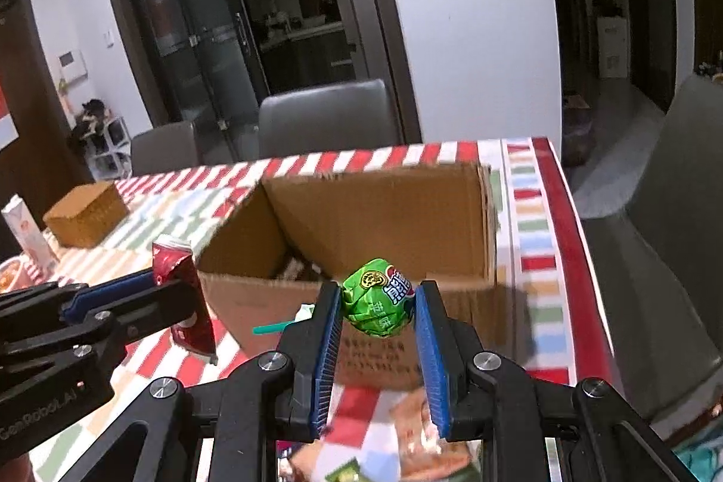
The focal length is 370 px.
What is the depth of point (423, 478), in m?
0.210
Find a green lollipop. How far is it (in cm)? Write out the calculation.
Position in the image: (377, 294)
Edge pixels: (351, 275), (405, 325)
Size in the image = √((405 − 351)² + (325 − 275)²) = 74 px
Physical size ≈ 2.5 cm
Depth = focal length × physical size ÷ size in the image = 370 × 2.5 ÷ 74 = 12.5 cm
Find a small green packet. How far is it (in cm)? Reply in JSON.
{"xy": [347, 477], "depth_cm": 22.2}
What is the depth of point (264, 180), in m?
0.375
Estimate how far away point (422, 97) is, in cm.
144.4
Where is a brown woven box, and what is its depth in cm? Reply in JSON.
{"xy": [89, 211], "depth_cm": 65.2}
